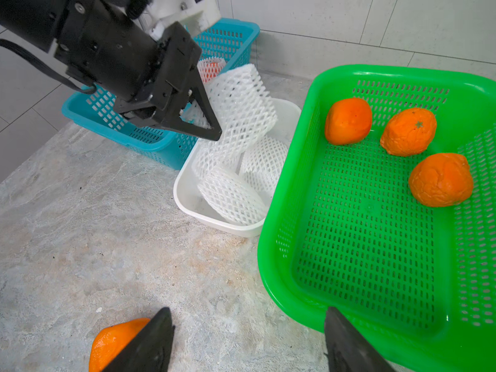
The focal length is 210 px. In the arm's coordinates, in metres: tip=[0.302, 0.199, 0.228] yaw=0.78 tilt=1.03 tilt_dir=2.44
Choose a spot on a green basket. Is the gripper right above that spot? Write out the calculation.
Green basket: at (435, 278)
Spot straight below the gripper: (268, 331)
Error right in the image ≈ 0.221 m
Error up in the image ≈ 0.058 m
Image right, in the arm's axes = (cos(yaw), sin(yaw)) = (cos(0.78), sin(0.78)) = (0.711, 0.703)
Image up, in the arm's axes = (-sin(yaw), cos(yaw)) = (-0.703, 0.711)
Move = error right × image right + error up × image up = 0.221 × (0.711, 0.703) + 0.058 × (-0.703, 0.711) = (0.116, 0.197) m
Goal = tip + move = (0.302, 0.199) + (0.116, 0.197) = (0.418, 0.396) m
Distance to move = √(0.116² + 0.197²) = 0.229 m
Lined up (within 0.02 m)? 0.229 ≥ 0.02, so no
